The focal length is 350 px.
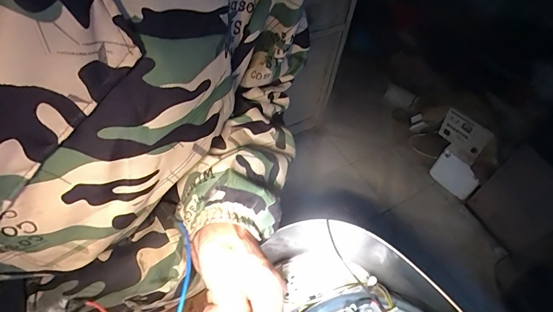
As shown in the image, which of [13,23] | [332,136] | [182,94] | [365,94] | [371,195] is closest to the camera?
[13,23]

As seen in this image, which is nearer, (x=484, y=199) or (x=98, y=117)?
(x=98, y=117)

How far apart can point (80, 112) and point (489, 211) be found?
1438mm

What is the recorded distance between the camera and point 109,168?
0.232m

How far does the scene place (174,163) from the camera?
10.75 inches

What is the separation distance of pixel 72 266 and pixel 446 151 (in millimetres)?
1368

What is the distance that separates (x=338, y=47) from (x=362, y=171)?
53.5cm

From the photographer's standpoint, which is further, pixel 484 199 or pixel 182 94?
pixel 484 199

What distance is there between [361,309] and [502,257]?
47.49 inches

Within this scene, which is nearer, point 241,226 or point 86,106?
point 86,106

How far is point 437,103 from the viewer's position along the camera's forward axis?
1468mm

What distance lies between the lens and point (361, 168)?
1.536 meters

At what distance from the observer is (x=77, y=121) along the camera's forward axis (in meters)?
0.204

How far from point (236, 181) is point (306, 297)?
285 mm

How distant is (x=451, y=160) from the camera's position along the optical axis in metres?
1.341

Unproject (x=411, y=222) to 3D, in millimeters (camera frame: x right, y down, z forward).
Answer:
(525, 257, 1353)

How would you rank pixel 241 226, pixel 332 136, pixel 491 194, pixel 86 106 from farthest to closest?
pixel 332 136, pixel 491 194, pixel 241 226, pixel 86 106

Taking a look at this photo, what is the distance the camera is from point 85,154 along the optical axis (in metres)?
0.219

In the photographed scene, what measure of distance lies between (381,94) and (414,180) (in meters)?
0.560

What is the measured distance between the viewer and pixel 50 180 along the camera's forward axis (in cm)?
21.7

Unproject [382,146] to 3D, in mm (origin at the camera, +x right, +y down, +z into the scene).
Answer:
(472, -42, 1552)

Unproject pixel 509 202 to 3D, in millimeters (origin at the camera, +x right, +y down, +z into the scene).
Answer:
(804, 159, 1200)

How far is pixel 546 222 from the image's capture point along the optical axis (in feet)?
3.674
